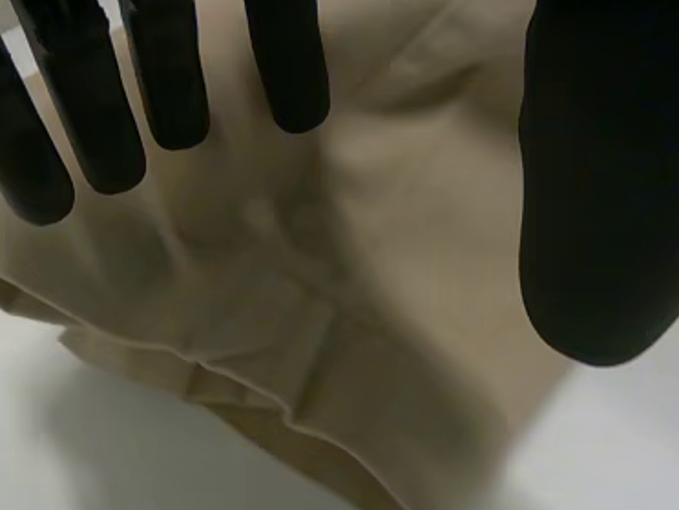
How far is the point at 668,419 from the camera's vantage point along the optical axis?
7.74 inches

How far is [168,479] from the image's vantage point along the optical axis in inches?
7.77

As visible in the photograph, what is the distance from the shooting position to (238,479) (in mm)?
195

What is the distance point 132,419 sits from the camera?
21.6cm

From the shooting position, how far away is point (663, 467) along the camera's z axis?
0.612 ft

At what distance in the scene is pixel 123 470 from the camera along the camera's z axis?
202mm

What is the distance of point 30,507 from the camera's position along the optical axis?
0.648ft

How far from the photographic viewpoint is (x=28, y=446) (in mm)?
214

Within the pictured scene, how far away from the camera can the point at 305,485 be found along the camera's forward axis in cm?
19.2
